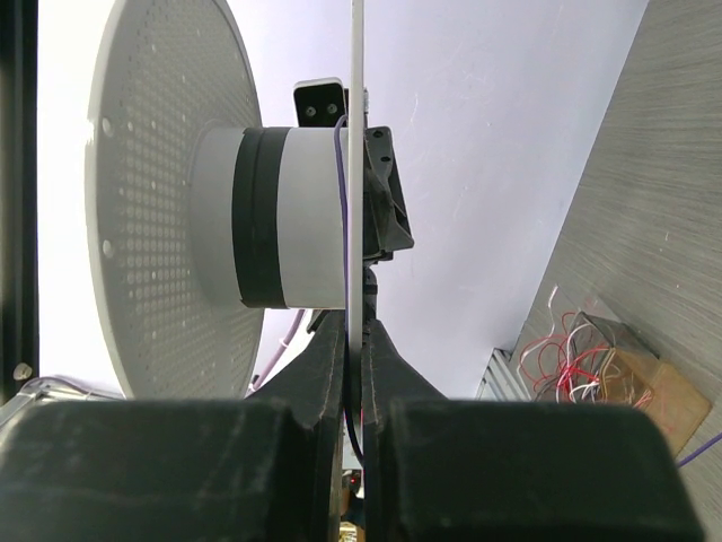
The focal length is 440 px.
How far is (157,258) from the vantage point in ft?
0.500

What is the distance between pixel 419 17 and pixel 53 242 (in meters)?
0.810

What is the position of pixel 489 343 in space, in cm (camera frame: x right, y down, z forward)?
(26.4, 15.3, 92.2)

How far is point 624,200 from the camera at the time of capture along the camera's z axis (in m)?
0.619

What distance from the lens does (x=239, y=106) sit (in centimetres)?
22.8

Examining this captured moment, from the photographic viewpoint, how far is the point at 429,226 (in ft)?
2.748

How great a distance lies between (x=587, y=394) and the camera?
1.779ft

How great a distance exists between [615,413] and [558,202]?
0.871 metres

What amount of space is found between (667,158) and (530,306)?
40.6 cm

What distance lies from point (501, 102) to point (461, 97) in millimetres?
70

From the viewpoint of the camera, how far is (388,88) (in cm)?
75.6

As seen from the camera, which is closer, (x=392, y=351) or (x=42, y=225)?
(x=392, y=351)

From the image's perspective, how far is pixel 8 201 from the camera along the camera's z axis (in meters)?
0.804

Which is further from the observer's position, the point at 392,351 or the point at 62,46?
the point at 62,46

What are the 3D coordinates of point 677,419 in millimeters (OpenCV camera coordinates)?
(325, 153, 451)

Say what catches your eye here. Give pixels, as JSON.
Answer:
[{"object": "thin dark cable", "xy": [344, 219]}]

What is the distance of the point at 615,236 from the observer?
0.621m
